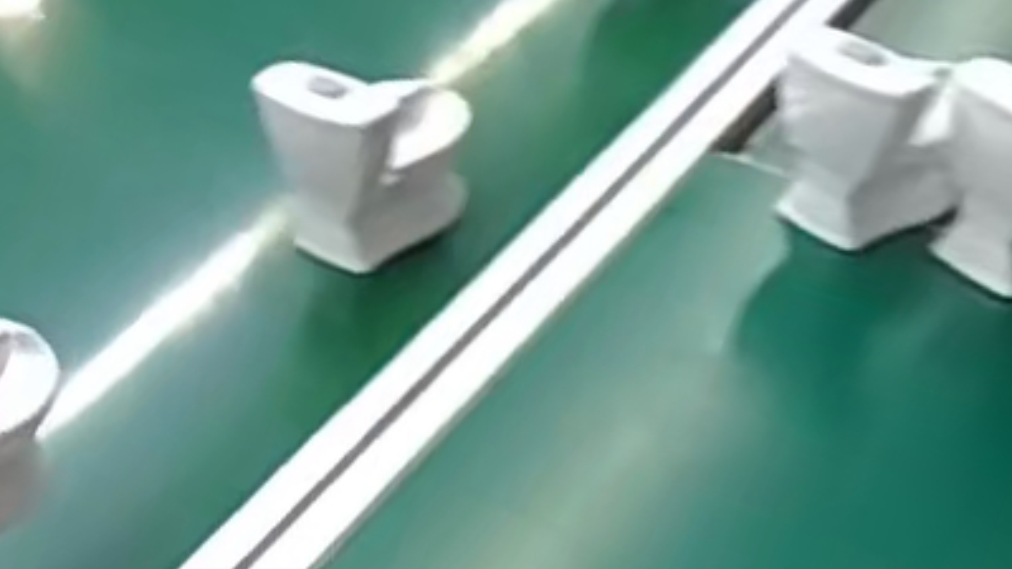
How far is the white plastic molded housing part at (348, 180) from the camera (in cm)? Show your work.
Opposite edges: (258, 116), (472, 116)
Actual span: about 10.0 cm
Span in the image = 472 - 258 = 214 px
Focal length: about 1560 px
Depth = focal length * actual span / span in the image = 1560 * 10.0 / 214 = 72.9 cm
